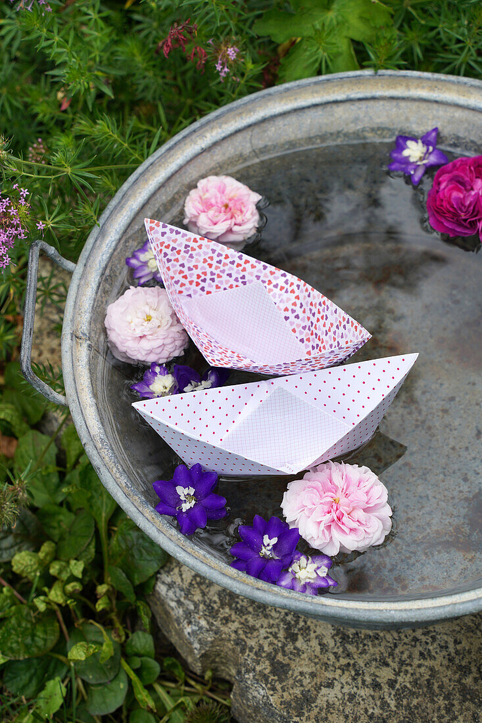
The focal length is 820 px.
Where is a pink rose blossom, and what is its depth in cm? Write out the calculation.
Position in the image: (338, 508)
Opposite edges: (283, 498), (388, 517)
Apparent size = √((388 − 283)² + (517 − 498)²) = 107 px
Actual size ≈ 6.2 cm
Distance from the camera = focal length × actual size / apparent size = 820 × 6.2 / 107 = 47.5 cm
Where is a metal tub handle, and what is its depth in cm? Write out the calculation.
Position in the image: (31, 317)
Opposite edges: (36, 389), (39, 240)
Apparent size = √((39 − 36)² + (389 − 240)²) = 149 px
Actual size ≈ 8.6 cm
Distance from the camera = focal length × actual size / apparent size = 820 × 8.6 / 149 = 47.3 cm
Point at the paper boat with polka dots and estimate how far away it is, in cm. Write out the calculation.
Position in the image: (278, 419)
Opposite edges: (163, 438), (393, 397)
Apparent size = √((393 − 163)² + (438 − 397)²) = 234 px
Actual size ≈ 13.4 cm
Distance from the camera = focal length × actual size / apparent size = 820 × 13.4 / 234 = 47.0 cm
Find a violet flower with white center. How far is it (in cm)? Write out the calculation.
Position in the image: (191, 497)
Opposite edges: (158, 480), (224, 516)
Apparent size = √((224 − 158)² + (516 − 480)²) = 75 px
Actual size ≈ 4.4 cm
Distance from the camera = focal length × actual size / apparent size = 820 × 4.4 / 75 = 48.1 cm
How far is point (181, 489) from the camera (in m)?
0.479
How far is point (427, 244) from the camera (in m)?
0.570
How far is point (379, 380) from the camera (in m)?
0.465
